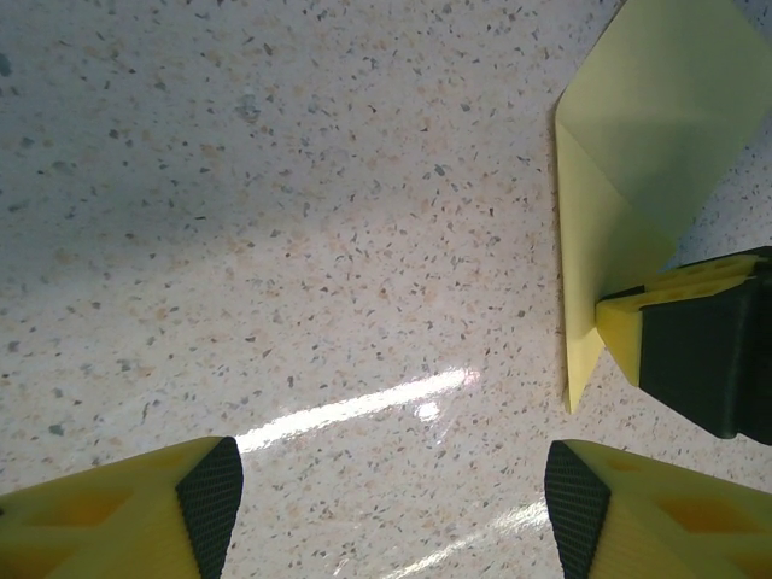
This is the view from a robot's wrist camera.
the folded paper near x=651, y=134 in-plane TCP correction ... right by 12.3 cm and up by 3.7 cm
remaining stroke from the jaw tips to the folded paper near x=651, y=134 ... 16.7 cm
